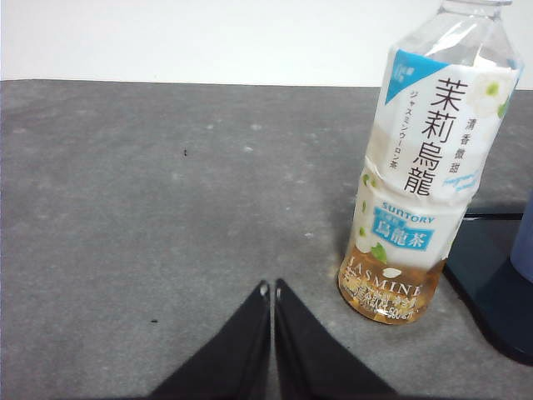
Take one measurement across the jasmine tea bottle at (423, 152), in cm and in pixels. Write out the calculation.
True size ≈ 6.1 cm
Edges: (371, 134), (481, 174)
Apparent size = sqrt((481 - 371)^2 + (174 - 134)^2) = 117 px
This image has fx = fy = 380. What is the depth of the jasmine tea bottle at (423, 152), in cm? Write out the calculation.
Distance = focal length * true size / apparent size = 380 * 6.1 / 117 = 19.8 cm
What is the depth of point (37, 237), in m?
0.309
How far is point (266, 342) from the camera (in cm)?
10.3
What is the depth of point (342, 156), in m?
0.469
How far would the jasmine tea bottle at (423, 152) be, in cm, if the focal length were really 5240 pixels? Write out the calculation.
Distance = focal length * true size / apparent size = 5240 * 6.1 / 117 = 273.2 cm
